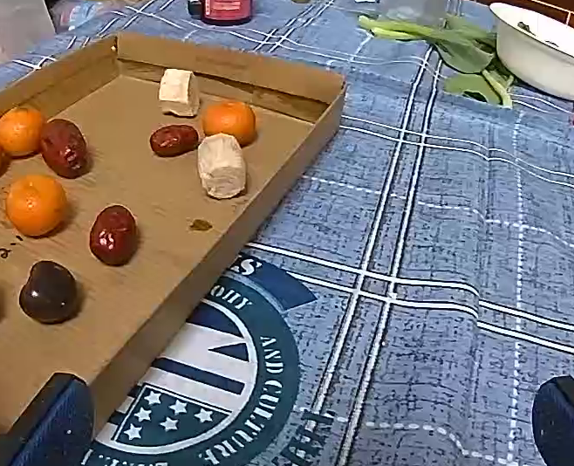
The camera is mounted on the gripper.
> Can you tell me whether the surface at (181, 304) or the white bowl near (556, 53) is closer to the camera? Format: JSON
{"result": "surface at (181, 304)"}
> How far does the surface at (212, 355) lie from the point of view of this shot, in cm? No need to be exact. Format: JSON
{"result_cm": 22}
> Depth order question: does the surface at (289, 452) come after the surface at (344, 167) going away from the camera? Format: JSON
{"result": false}
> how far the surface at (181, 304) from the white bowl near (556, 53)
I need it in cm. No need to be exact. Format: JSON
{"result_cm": 39}
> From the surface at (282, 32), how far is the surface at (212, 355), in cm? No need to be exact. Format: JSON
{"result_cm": 38}
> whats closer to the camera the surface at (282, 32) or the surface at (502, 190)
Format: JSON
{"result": "surface at (502, 190)"}
